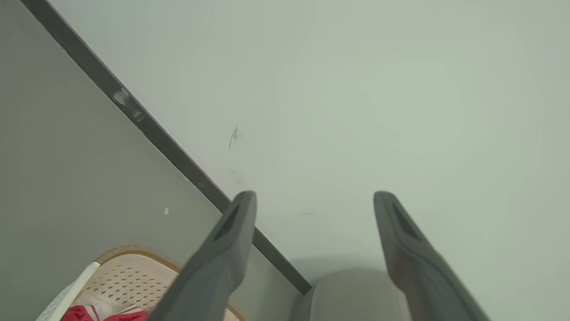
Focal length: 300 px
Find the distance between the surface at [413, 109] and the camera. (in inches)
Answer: It's 21.3 in away.
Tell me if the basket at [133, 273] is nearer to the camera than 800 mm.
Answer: yes
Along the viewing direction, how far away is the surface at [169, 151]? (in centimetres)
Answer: Somewhere near 68.7 cm.
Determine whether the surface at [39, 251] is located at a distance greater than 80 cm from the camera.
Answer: no
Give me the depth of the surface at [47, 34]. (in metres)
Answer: Roughly 0.578 m.
